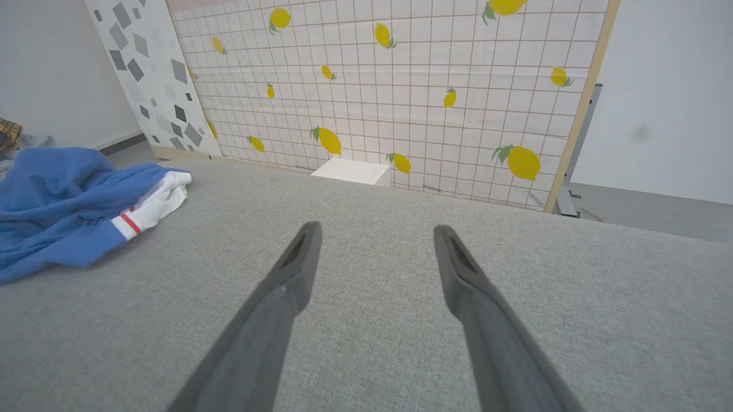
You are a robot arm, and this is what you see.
* **depth at point column 122, row 352:** 0.183m
* **point column 217, row 76 observed depth:** 1.017m
* **point column 562, row 198 range from camera:** 0.787m
* **point column 192, row 150 / point column 217, row 76 distance:** 0.477m
* **point column 518, row 163 to point column 562, row 198 dist:** 0.182m
* **sensor-to-point column 437, row 186 distance:** 0.881m
* **farther item, point column 518, row 163 vs point column 192, row 150:** point column 192, row 150
